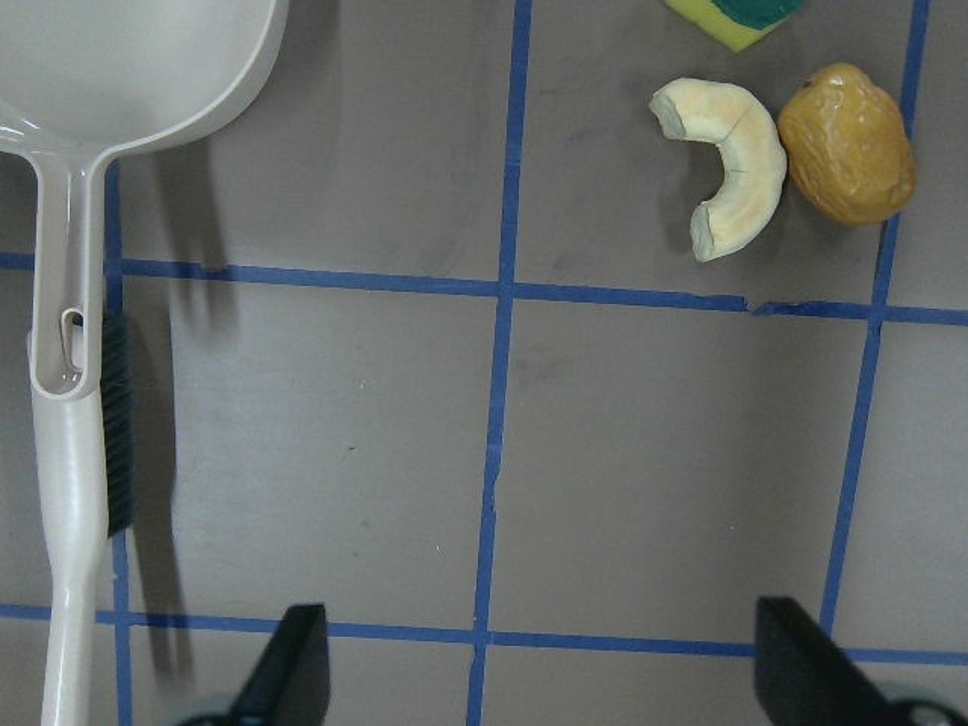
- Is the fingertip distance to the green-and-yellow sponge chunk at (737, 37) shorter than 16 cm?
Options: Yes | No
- No
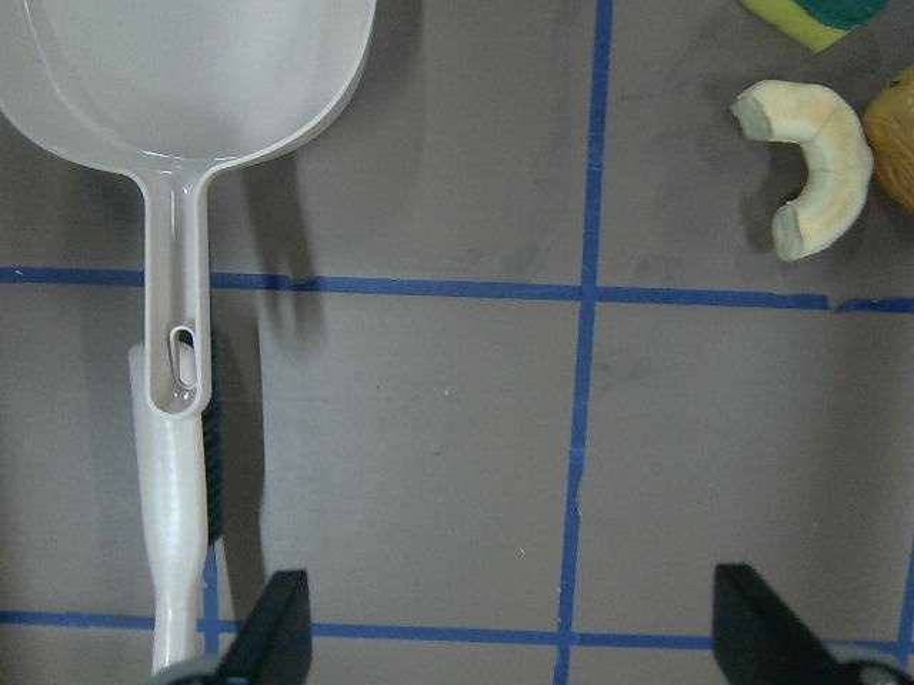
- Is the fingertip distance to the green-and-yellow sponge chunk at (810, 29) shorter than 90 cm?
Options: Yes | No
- Yes
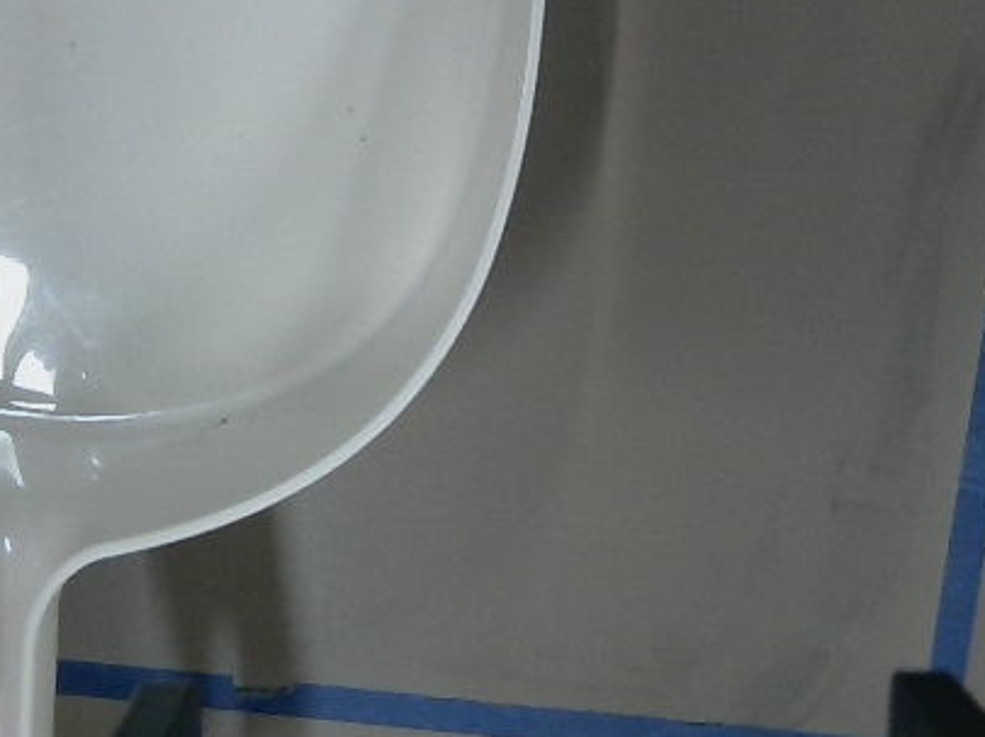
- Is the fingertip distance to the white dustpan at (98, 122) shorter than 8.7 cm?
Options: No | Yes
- No
